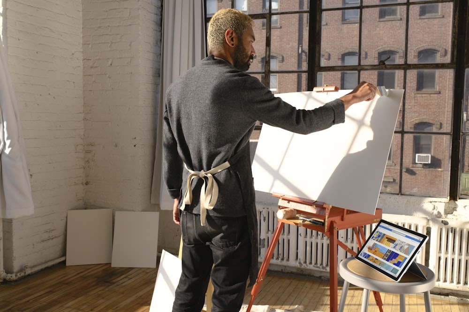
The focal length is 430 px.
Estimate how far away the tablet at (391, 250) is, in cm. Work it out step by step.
Opposite edges: (404, 227), (378, 272)
Real size ≈ 20.9 cm
Size in the image = √((404 − 378)² + (272 − 227)²) = 52 px
Distance = focal length × real size / size in the image = 430 × 20.9 / 52 = 172.8 cm
